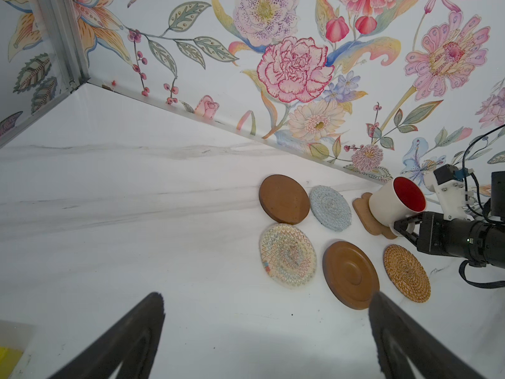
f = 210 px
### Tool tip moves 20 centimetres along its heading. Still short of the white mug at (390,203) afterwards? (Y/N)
Y.

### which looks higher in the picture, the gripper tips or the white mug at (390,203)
The white mug at (390,203).

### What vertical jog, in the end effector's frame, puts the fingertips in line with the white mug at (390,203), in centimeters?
Down 15 centimetres.

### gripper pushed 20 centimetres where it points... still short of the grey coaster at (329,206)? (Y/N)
Y.

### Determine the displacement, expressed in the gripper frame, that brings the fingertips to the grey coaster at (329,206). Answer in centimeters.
Right 14 centimetres, down 16 centimetres, forward 33 centimetres.

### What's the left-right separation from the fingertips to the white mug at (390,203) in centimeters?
Right 26 centimetres.

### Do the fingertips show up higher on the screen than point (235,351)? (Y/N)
Y.

